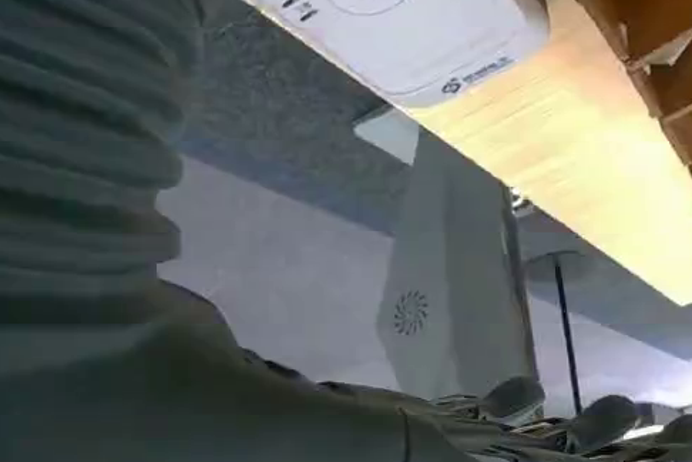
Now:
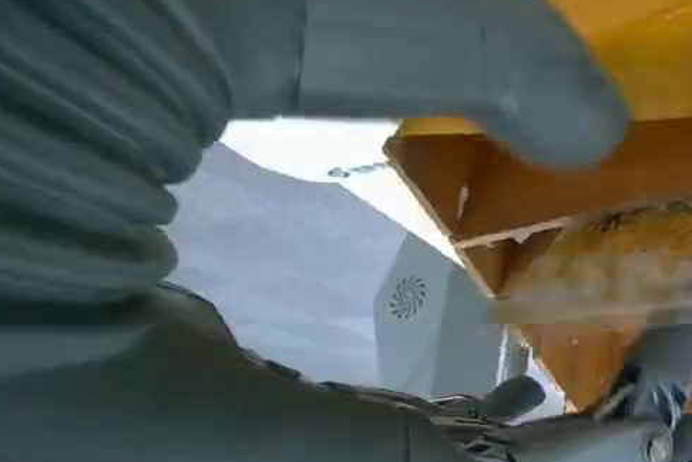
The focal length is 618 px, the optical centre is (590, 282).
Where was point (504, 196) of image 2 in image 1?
[667, 10]
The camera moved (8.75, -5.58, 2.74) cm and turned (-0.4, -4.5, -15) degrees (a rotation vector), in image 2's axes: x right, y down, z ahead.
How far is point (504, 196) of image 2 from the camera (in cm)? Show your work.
In image 1: (667, 10)
Lens distortion: small
Corrected for the turn = (667, 10) rotated by (0.4, 4.5, 15) degrees = (787, 36)
Parallax in x = 787 - 504 = 283 px
Pixels from centre = 787 - 590 = 197 px
Depth = (focal length · move right - pixels from centre · move ahead) / parallax = (618 · 8.75 - 197 · 2.74) / 283 = (5407.5 - 539.78) / 283 = 4867.72 / 283 = 17.2 cm
